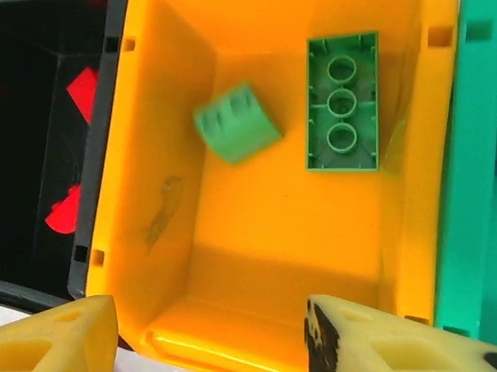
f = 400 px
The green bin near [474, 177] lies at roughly 11 centimetres from the camera.
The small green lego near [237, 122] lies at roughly 19 centimetres from the camera.
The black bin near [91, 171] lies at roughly 17 centimetres from the camera.
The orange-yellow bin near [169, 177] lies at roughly 20 centimetres from the camera.
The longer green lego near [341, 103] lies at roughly 18 centimetres from the camera.
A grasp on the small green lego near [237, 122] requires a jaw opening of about 3 centimetres.
